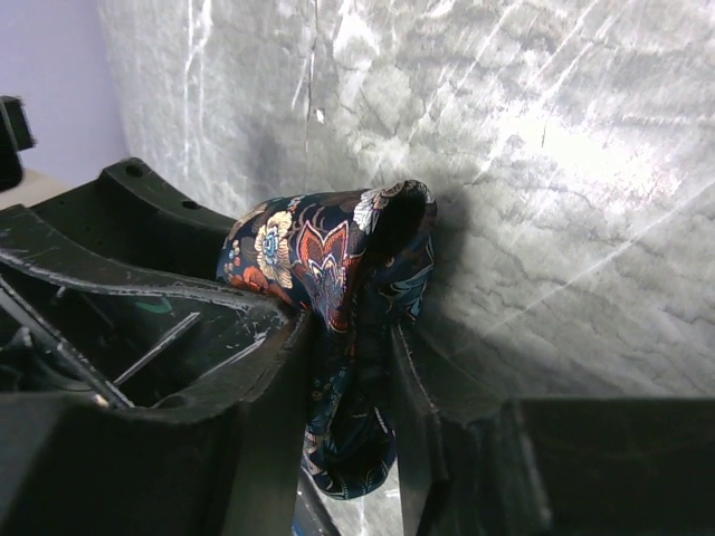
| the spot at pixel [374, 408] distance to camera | 15cm |
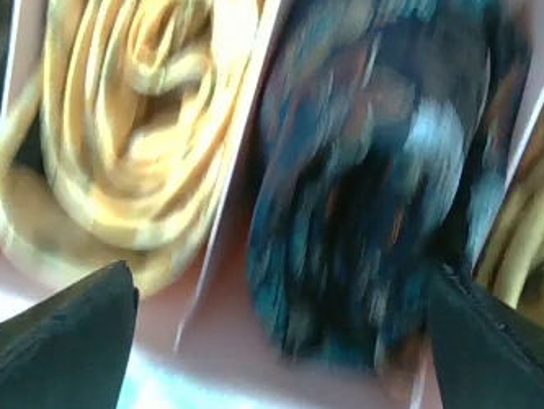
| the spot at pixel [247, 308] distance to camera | 16cm |
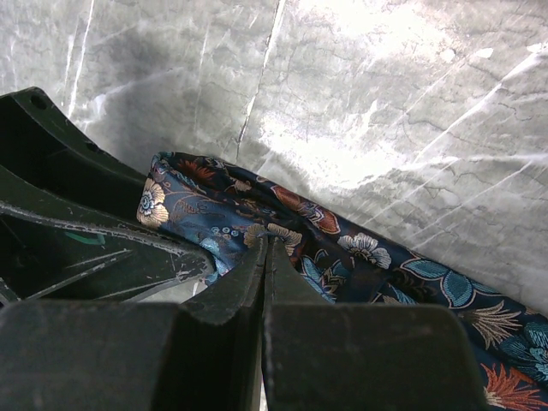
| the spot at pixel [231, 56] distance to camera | 16cm |
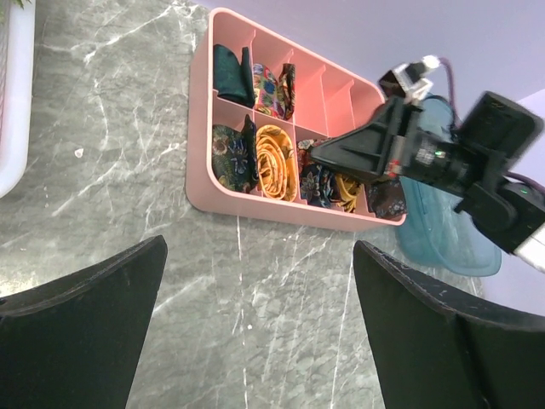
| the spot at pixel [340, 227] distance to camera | 47cm |
